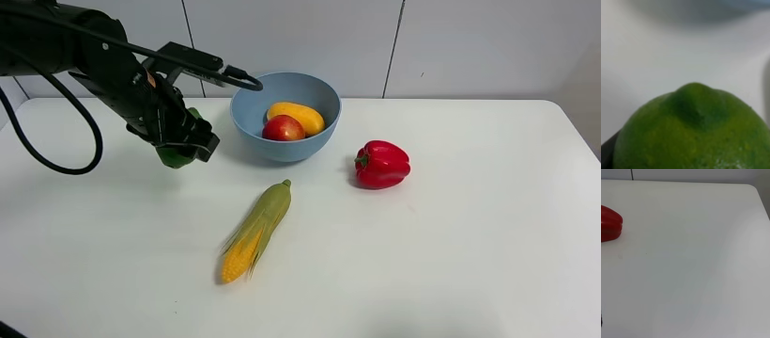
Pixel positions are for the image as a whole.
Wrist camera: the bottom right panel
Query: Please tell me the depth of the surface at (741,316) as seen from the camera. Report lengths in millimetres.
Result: around 401 millimetres
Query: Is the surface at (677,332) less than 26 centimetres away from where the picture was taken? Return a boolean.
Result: false
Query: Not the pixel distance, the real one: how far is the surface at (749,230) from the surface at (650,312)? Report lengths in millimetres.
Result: around 330 millimetres
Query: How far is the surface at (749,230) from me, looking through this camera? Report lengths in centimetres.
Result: around 55.7 centimetres
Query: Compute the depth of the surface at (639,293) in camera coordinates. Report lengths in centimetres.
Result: around 41.9 centimetres
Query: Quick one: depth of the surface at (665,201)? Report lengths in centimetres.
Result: around 61.3 centimetres
